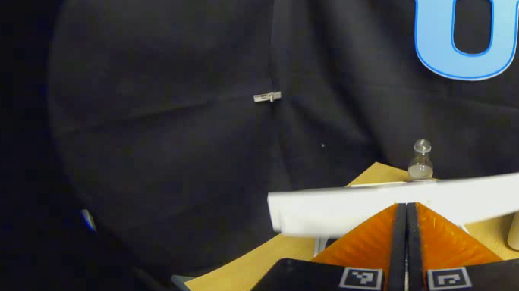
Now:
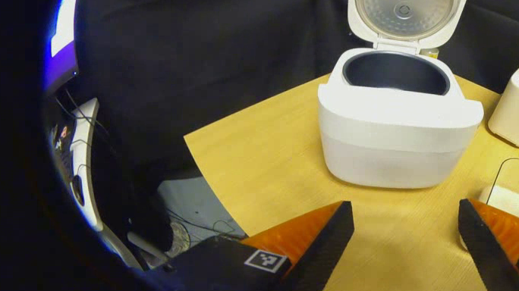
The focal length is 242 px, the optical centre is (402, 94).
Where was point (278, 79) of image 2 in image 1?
[254, 199]
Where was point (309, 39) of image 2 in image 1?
[278, 155]
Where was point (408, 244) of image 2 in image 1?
out of view
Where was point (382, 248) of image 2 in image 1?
out of view
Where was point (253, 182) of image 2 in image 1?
out of view
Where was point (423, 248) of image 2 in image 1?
out of view
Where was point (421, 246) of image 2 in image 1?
out of view
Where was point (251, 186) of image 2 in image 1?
out of view
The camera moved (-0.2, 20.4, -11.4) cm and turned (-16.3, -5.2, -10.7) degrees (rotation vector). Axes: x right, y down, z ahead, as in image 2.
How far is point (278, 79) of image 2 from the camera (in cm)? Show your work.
Match in image 1: (254, 199)
Lens distortion: too large to triangulate
Estimated depth ~ 98.0 cm
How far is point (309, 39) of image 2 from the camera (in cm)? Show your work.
Match in image 1: (278, 155)
Lens distortion: too large to triangulate
Estimated depth ~ 101.9 cm
